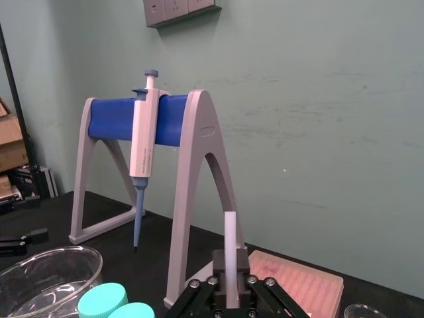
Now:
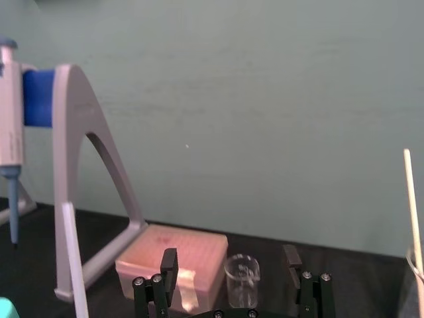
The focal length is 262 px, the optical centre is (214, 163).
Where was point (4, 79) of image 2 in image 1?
[146, 103]
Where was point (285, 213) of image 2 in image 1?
[399, 259]
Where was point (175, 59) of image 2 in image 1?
[281, 83]
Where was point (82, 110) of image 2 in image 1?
[206, 132]
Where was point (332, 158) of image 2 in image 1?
out of view
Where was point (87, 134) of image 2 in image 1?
[206, 154]
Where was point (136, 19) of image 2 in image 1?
[245, 46]
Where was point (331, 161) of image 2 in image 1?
out of view
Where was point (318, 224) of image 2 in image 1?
out of view
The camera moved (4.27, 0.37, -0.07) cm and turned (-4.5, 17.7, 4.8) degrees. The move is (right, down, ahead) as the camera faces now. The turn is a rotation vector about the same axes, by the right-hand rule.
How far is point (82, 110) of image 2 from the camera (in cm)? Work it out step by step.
Same point in image 1: (206, 132)
Lens distortion: small
Without the rotation = (206, 132) rotated by (4.5, -17.7, -4.8) degrees = (117, 113)
Shift in x = 117 - 82 = 35 px
Pixels from centre = 117 - 214 = -97 px
Depth = (focal length × move right - pixels from centre × move ahead) / shift = (262 × 4.27 - (-97) × (-0.07)) / 35 = (1118.74 - 6.79) / 35 = 1111.95 / 35 = 31.8 cm
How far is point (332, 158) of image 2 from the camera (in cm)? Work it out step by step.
Same point in image 1: out of view, so can't triangulate
Estimated depth ≈ 61.2 cm
